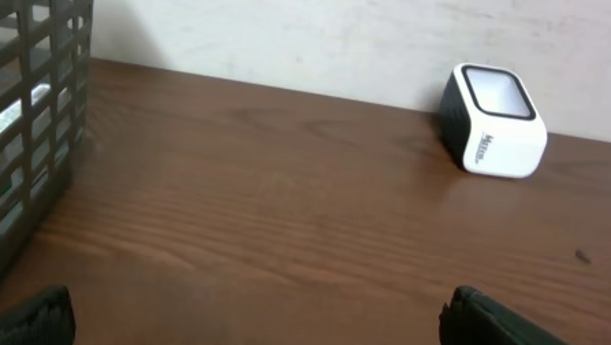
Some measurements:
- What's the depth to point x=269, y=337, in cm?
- 28.4 centimeters
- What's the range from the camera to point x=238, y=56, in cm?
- 57.3 centimeters
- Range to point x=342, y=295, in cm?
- 32.7 centimeters
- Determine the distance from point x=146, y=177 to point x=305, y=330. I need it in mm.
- 195 millimeters
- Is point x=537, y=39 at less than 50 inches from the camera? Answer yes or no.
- Yes
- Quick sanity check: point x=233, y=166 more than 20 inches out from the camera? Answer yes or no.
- No
